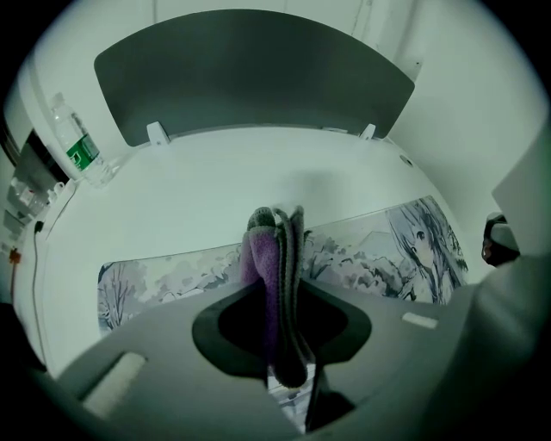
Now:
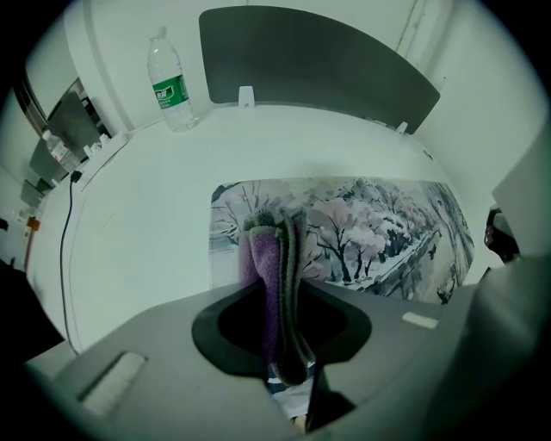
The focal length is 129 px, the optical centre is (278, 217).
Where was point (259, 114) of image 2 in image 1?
[168, 154]
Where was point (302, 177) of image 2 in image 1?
[163, 258]
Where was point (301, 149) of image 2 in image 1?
[181, 206]
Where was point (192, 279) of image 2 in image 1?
out of view
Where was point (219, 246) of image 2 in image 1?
[104, 326]
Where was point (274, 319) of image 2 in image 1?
on the gripper
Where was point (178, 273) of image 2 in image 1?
out of view
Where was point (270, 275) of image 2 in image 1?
on the gripper
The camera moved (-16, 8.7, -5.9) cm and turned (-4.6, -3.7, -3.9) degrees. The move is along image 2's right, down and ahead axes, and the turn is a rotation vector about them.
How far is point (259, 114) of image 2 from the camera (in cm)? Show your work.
Match in image 1: (168, 154)
Lens distortion: too large to triangulate
Depth ≈ 26.7 cm
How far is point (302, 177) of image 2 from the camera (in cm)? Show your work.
Match in image 1: (163, 258)
Lens distortion: too large to triangulate
Depth ≈ 18.5 cm
